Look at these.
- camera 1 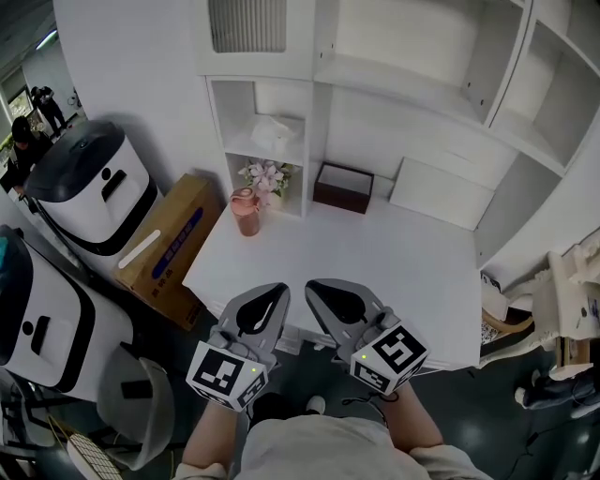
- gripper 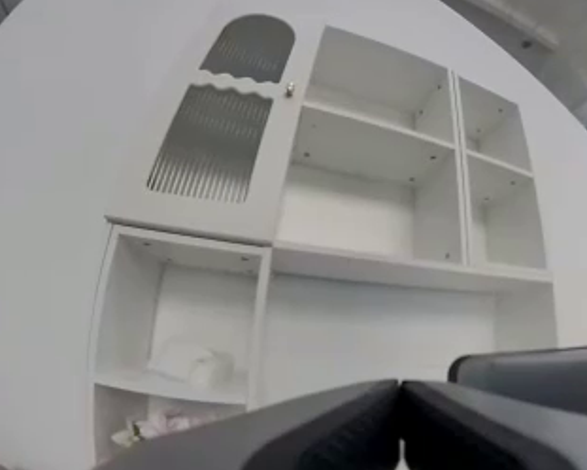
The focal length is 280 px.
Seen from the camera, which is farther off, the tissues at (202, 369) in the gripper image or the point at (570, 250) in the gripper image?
point at (570, 250) in the gripper image
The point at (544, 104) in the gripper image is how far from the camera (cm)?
111.8
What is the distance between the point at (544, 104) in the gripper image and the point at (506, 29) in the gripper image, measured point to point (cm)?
400.1
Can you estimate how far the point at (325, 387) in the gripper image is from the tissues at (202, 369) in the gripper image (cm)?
33.3
